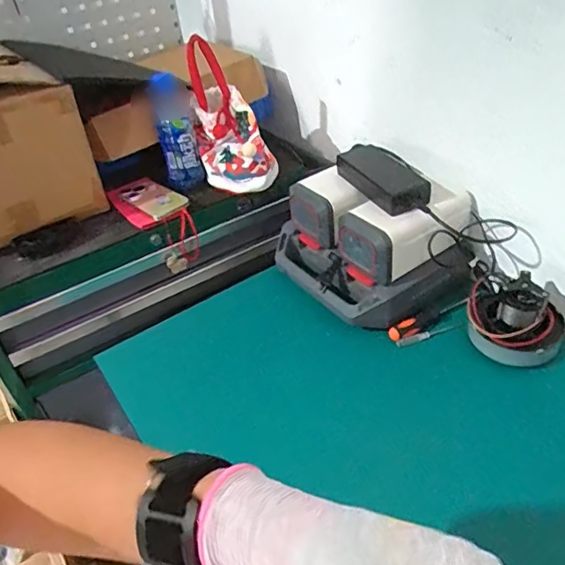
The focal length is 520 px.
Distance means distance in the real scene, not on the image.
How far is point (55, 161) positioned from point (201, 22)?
2.412 ft

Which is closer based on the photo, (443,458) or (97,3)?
(443,458)

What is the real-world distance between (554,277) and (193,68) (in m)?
0.68

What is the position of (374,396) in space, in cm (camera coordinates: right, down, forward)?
(14.5, 18.0, 82.9)

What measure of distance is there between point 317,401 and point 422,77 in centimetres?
55.8

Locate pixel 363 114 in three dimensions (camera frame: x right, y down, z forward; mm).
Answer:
(149, -310, 970)

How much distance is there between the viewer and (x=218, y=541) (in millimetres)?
212

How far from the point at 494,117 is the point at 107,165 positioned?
0.68 m

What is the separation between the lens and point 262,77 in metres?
1.10

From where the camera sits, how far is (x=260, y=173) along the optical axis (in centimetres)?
94.4

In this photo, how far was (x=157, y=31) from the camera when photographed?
3.743 ft

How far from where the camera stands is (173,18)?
3.909 feet

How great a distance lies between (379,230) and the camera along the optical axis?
779 mm

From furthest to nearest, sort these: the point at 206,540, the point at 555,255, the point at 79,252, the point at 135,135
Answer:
the point at 135,135
the point at 79,252
the point at 555,255
the point at 206,540

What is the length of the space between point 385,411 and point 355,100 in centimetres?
56.1

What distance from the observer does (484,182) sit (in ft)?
2.70

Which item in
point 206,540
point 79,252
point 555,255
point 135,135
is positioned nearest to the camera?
point 206,540

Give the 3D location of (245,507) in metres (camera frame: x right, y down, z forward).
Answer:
(-0.015, 0.091, 0.213)

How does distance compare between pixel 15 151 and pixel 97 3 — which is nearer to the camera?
pixel 15 151

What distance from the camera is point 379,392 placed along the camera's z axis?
0.83 m

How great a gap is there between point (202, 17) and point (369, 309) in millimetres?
1026

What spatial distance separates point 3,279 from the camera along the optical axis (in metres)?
0.89
